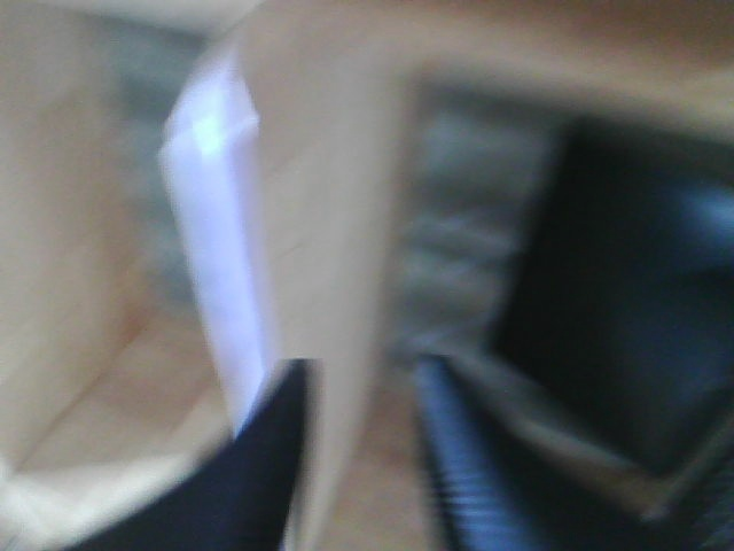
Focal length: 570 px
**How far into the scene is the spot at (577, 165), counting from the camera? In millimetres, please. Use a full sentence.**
Measured from the camera, the spot at (577, 165) is 525 millimetres away.

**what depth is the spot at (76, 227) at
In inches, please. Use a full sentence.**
The distance between the lens and the spot at (76, 227) is 24.3 inches.

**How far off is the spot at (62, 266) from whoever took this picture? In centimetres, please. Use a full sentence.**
The camera sees the spot at (62, 266) at a depth of 61.4 centimetres.

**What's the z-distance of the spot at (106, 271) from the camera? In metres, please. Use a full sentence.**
The spot at (106, 271) sits 0.674 metres from the camera.

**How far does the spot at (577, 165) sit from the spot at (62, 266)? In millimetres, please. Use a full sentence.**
The distance from the spot at (62, 266) to the spot at (577, 165) is 536 millimetres.

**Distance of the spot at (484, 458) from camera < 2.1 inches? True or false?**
false

